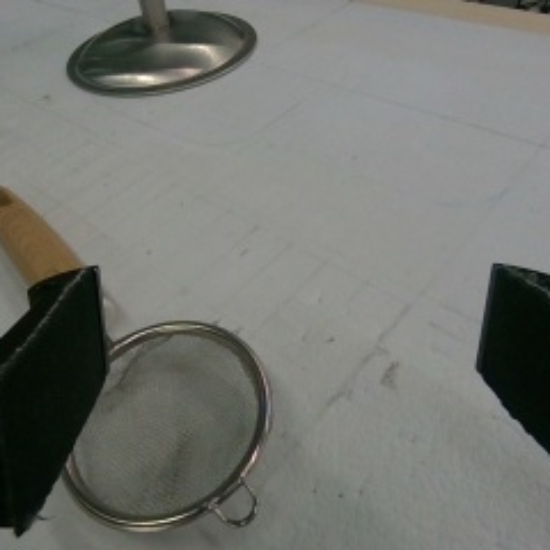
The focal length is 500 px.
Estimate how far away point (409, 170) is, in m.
0.249
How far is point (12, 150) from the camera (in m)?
0.308
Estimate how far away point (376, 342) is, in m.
0.181
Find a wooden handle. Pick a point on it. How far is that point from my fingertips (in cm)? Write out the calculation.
Where the fingertips would meet: pixel (279, 303), depth ≈ 11.2 cm
Wooden handle: pixel (42, 257), depth ≈ 20.4 cm
Ahead = object depth − fingertip depth = 20.4 − 11.2 = 9.2 cm
Right of the fingertips ≈ -9.0 cm
Down from the fingertips ≈ -1.3 cm
Straight-line distance = √(ahead² + right² + down²) = √(9.2² + (-9.0)² + (-1.3)²) = 12.9 cm
